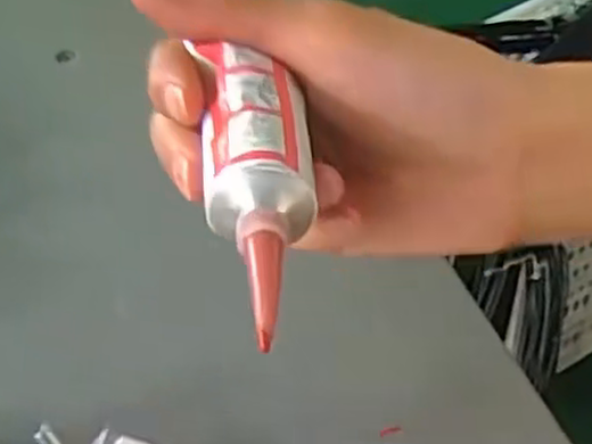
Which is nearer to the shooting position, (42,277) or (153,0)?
(153,0)

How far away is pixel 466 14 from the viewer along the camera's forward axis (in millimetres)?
2838

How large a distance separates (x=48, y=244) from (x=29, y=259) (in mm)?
11

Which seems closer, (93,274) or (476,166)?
(476,166)

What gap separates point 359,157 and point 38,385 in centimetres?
17.9

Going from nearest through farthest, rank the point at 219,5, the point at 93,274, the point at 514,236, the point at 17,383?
1. the point at 219,5
2. the point at 514,236
3. the point at 17,383
4. the point at 93,274

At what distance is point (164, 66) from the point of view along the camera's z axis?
0.714 ft

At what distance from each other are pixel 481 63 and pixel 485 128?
0.020m

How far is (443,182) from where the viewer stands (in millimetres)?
236

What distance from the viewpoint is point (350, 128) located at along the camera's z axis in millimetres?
228

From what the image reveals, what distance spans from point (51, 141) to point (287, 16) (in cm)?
23.7

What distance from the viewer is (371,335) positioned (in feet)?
1.095

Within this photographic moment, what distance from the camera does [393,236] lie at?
24.5 cm

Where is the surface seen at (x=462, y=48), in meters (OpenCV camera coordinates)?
(0.046, -0.048, 0.230)

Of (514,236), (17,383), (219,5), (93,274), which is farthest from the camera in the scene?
(93,274)

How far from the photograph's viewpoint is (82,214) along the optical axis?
39.3cm

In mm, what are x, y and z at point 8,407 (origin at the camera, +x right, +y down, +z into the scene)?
(-113, 73, 329)

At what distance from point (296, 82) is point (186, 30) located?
0.033 metres

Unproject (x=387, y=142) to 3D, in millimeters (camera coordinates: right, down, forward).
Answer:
(25, -22, 229)

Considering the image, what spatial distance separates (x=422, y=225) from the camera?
0.796ft

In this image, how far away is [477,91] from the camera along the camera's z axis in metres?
0.221

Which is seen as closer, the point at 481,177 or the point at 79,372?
the point at 481,177

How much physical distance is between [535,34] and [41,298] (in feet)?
2.545
